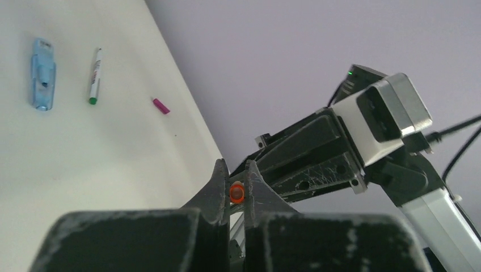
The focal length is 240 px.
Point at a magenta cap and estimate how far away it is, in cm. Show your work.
Pixel: (161, 106)
Edge pixels: (154, 99), (168, 113)
Size in the image = √((168 − 154)² + (113 − 99)²) = 20 px
Real size ≈ 4.1 cm
Depth = focal length × real size / size in the image = 240 × 4.1 / 20 = 49.2 cm
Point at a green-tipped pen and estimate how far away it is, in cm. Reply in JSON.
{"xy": [96, 81], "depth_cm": 39.6}
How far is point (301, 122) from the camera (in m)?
0.222
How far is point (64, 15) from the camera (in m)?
0.410
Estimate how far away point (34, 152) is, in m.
0.280
